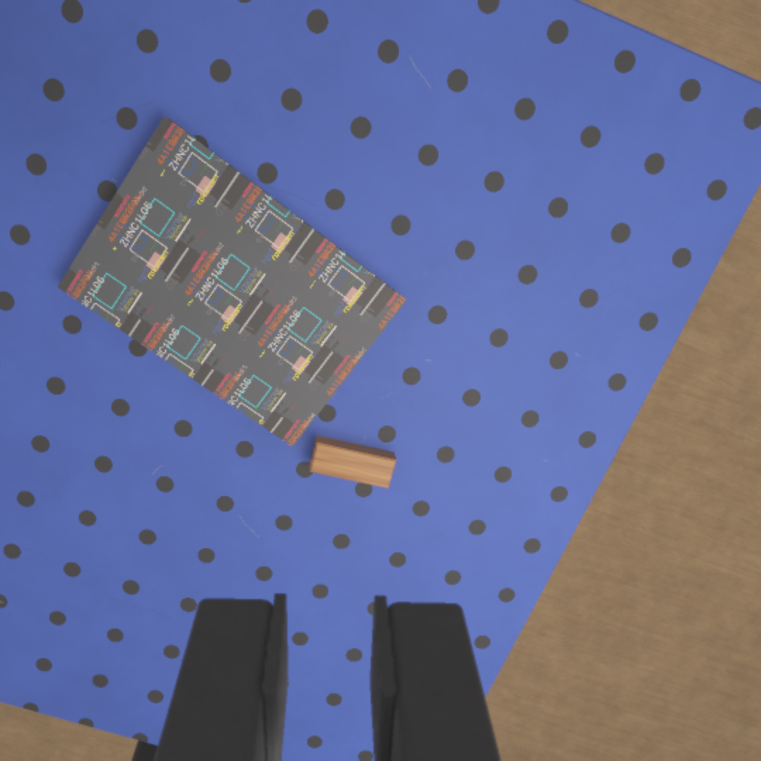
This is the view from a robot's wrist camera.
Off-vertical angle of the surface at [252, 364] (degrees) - 90 deg
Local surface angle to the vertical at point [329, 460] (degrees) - 90 deg
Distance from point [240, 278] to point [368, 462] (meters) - 0.151 m
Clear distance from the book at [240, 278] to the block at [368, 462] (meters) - 0.011 m
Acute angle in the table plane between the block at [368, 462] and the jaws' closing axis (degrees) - 13 deg
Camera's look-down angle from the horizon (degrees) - 73 deg
